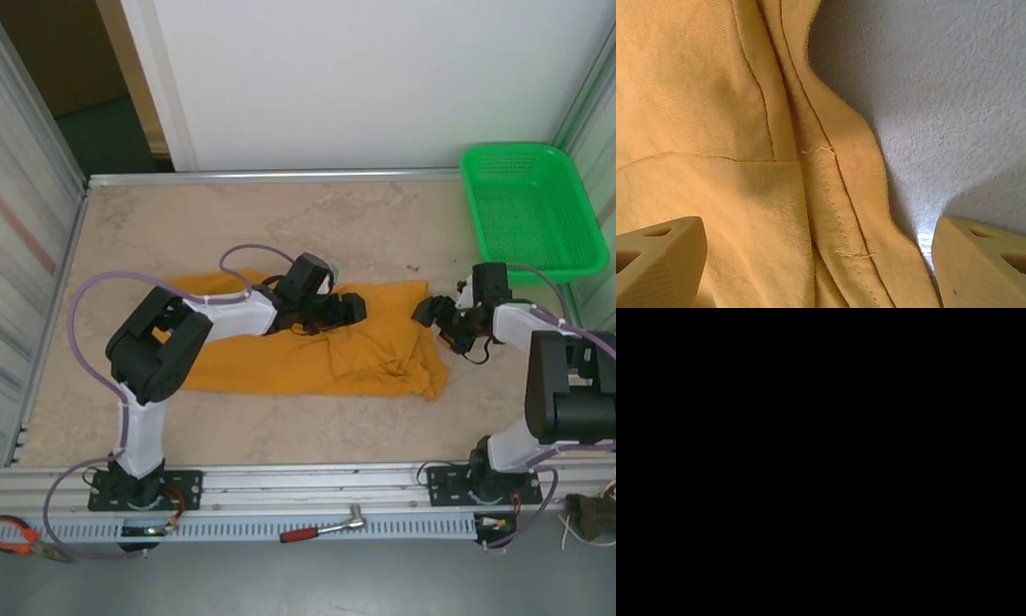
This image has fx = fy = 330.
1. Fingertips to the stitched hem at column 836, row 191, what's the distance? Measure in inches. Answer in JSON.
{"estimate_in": 0.6}
